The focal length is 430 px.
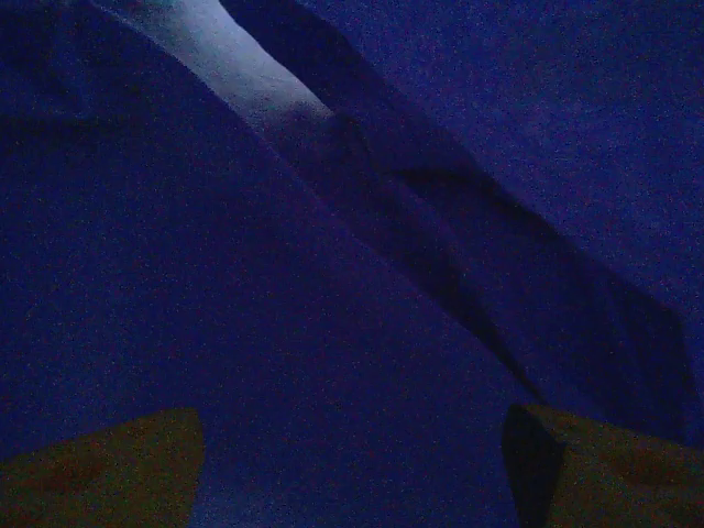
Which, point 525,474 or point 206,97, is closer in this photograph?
point 525,474

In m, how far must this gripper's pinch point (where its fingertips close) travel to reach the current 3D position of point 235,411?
0.055

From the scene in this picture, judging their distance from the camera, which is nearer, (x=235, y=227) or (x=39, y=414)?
(x=39, y=414)

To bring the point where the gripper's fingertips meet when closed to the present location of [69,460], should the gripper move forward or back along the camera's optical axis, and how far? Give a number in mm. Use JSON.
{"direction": "back", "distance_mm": 22}

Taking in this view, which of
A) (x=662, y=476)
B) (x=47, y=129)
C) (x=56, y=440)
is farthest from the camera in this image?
(x=47, y=129)

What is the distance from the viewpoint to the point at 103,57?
15.3 cm

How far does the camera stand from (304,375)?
0.141 m

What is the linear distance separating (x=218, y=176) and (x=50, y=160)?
54mm

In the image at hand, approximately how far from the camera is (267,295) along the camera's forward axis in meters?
0.147

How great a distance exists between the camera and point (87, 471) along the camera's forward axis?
0.072 m

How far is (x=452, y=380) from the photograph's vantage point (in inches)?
5.91

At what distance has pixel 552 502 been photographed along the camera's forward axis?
0.073m

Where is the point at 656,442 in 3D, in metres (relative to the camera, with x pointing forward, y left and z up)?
(0.071, -0.051, -0.029)

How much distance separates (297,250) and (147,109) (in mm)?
74

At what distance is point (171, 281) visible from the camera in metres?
0.142

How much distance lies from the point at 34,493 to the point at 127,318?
0.079m

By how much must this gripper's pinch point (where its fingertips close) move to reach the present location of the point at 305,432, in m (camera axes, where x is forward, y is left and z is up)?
(0.044, 0.015, -0.018)

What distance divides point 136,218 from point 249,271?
0.041 meters

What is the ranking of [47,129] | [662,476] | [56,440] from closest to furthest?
1. [662,476]
2. [56,440]
3. [47,129]

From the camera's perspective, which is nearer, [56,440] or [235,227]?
[56,440]

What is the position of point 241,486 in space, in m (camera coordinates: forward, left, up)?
(0.128, 0.031, -0.066)

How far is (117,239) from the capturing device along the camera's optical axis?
0.463 ft

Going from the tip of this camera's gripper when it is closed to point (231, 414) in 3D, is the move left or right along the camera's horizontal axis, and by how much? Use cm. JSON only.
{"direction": "left", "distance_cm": 3.7}

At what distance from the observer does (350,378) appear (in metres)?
0.144

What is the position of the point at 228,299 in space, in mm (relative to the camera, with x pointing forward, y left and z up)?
(144, 39, -11)

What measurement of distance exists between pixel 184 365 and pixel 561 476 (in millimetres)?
107

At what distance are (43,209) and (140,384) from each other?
64mm
